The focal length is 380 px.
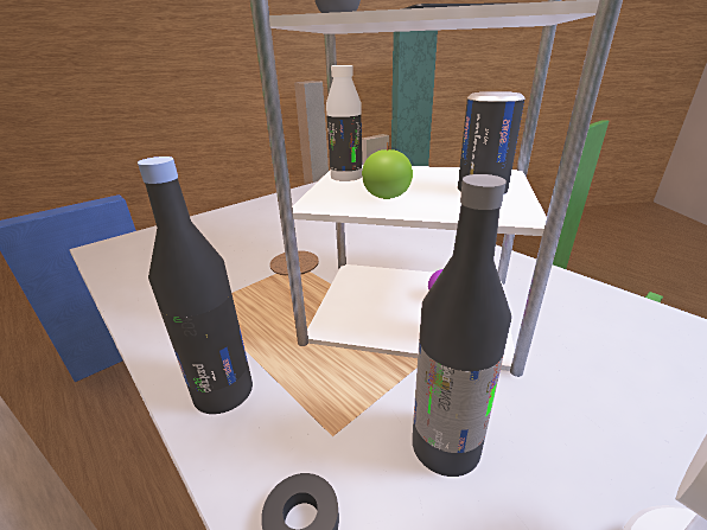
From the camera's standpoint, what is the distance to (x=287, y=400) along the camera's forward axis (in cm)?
47.9

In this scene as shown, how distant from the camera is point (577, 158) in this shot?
0.355 metres

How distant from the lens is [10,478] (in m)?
0.744

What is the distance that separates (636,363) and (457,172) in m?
0.371

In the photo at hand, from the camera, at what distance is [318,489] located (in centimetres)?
36.1

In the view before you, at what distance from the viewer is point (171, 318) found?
1.292ft

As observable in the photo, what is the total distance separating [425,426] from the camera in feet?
1.212

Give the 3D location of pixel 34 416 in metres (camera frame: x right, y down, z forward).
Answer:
(-1.365, 0.653, 1.632)

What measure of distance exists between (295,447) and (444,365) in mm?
212

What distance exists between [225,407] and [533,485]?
0.352 meters

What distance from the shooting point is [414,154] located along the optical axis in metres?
2.294

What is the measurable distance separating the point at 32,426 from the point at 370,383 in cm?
182.3

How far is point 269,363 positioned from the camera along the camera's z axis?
537 millimetres

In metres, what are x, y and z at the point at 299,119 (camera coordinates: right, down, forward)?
(-0.365, -0.992, 2.570)

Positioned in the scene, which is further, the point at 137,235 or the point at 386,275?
the point at 137,235

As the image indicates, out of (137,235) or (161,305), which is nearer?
(161,305)

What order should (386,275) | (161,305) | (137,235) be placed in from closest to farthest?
(161,305) → (386,275) → (137,235)

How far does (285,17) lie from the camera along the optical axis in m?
0.363

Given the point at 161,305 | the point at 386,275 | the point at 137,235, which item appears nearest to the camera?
the point at 161,305

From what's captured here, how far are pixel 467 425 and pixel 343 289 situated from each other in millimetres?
370

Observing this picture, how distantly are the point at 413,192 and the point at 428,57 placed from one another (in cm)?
191.8

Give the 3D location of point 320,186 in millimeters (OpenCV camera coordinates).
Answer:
(-47, -114, 551)
